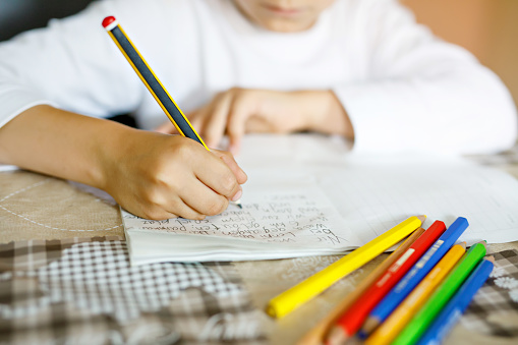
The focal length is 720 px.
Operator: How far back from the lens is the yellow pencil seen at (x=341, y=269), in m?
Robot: 0.457 m
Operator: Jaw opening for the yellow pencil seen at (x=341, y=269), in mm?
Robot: 9 mm
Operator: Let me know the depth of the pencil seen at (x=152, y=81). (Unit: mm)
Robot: 502 mm
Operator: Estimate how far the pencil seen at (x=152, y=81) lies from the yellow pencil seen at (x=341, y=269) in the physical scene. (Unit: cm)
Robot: 18.4 cm
